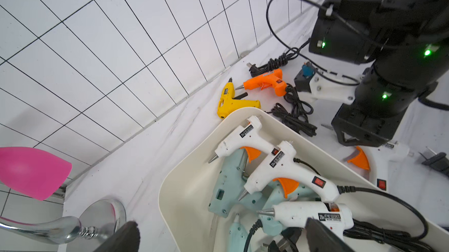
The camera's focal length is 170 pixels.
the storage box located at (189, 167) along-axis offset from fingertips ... 8.4 in
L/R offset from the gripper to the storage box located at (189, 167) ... left by 2.1 in
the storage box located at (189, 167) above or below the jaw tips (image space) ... above
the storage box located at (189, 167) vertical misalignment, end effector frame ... down by 5.1 in
